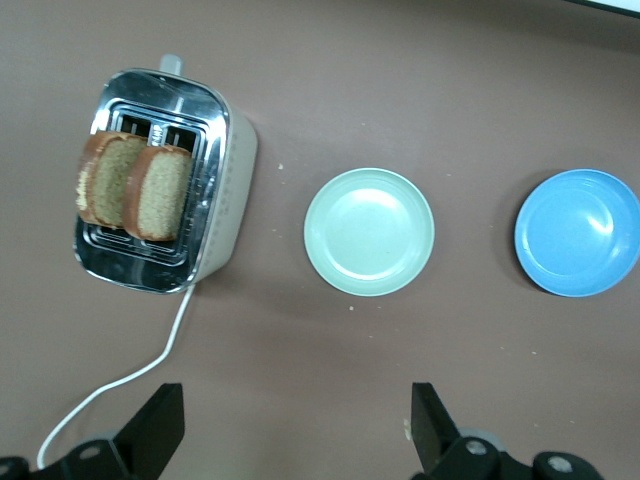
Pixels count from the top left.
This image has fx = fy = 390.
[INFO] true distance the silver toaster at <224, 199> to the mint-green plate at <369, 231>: 0.240m.
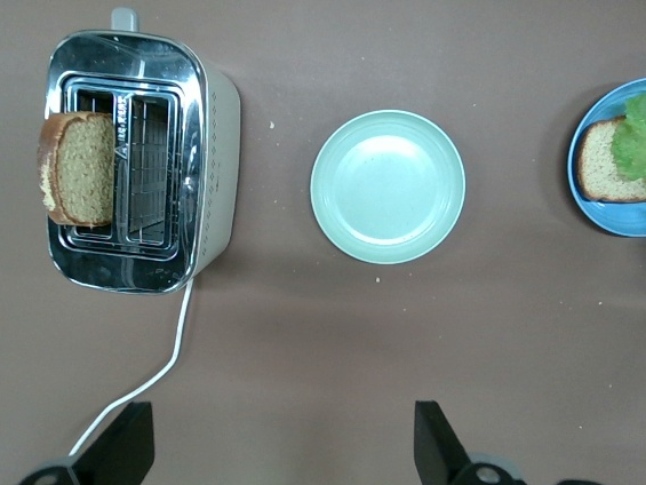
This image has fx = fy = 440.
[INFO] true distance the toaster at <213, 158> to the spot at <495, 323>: 0.447m.
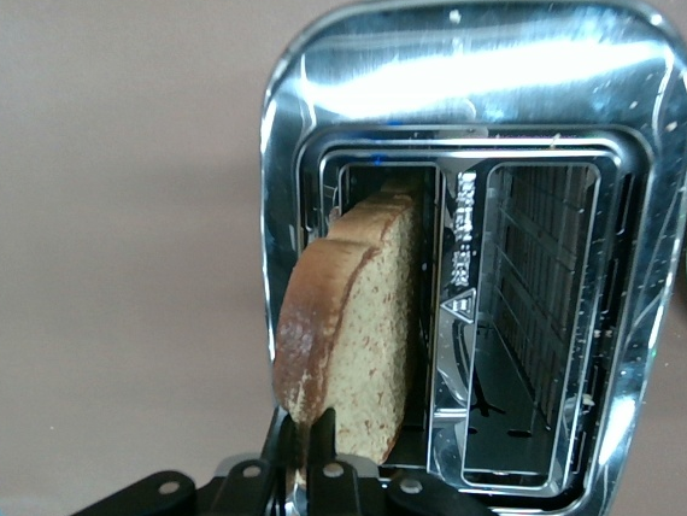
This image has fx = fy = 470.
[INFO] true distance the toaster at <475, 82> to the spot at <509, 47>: 0.014m.
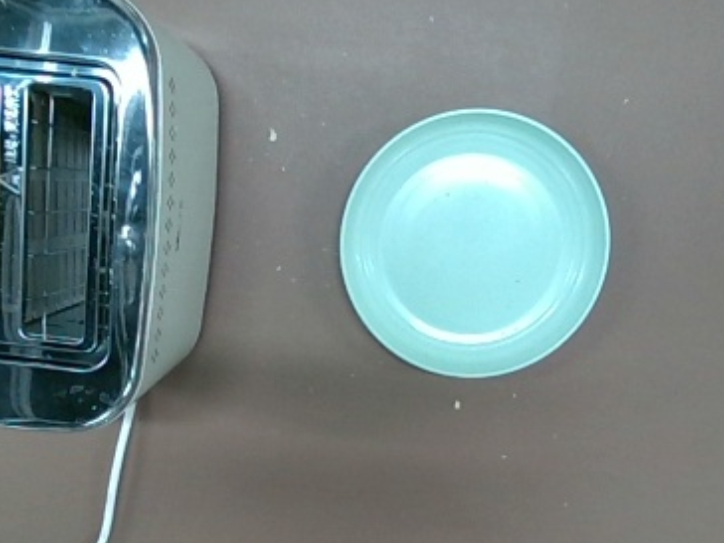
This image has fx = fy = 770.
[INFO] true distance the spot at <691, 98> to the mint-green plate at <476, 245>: 0.191m.
